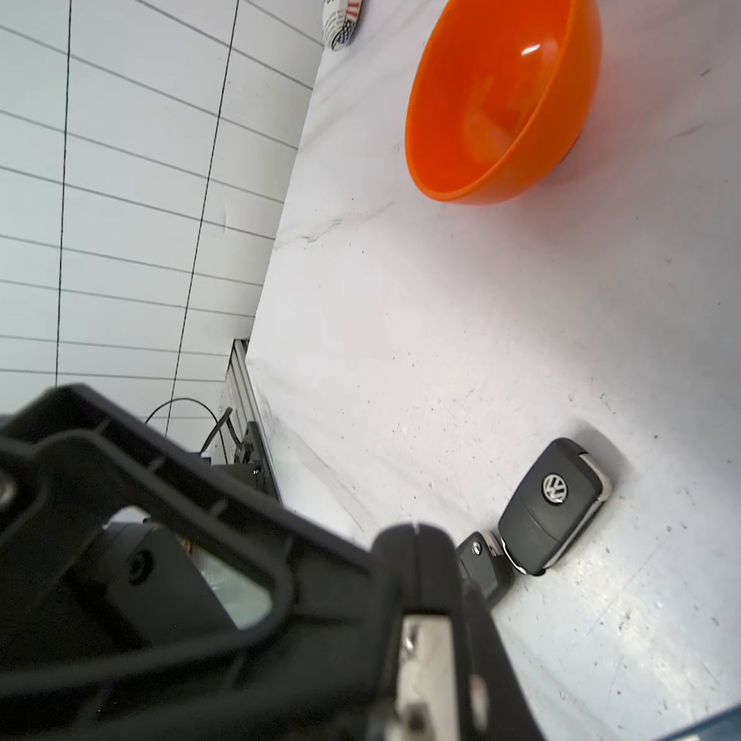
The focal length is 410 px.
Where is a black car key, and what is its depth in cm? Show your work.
Pixel: (563, 492)
Edges: (509, 558), (589, 456)
Size in pixels = sqrt((589 - 509)^2 + (558 - 456)^2) = 130 px
True size: about 6.6 cm
Depth = focal length * true size / size in pixels = 410 * 6.6 / 130 = 20.8 cm
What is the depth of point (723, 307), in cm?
16.2
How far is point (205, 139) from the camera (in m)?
0.600
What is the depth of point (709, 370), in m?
0.164
